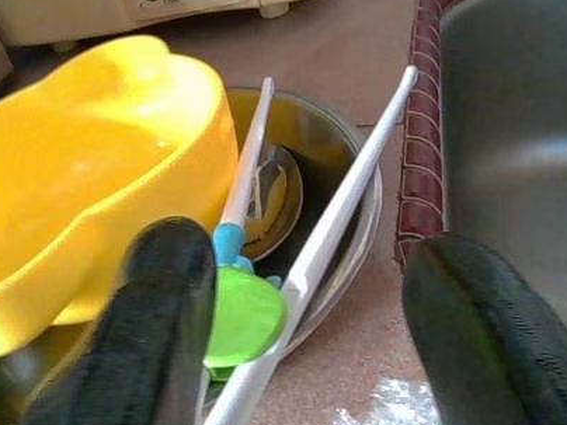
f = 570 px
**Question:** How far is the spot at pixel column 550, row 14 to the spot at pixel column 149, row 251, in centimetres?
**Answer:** 37.2 centimetres.

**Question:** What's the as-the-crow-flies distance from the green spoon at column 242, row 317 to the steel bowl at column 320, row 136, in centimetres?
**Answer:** 10.5 centimetres.

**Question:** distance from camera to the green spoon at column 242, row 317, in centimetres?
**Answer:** 12.7 centimetres.

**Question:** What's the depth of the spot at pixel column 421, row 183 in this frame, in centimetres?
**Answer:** 22.7 centimetres.

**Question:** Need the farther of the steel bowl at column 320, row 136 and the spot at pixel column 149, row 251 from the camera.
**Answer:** The steel bowl at column 320, row 136.

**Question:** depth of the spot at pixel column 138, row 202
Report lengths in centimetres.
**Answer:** 15.3 centimetres.

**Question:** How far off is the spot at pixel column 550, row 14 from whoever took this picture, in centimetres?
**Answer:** 37.6 centimetres.

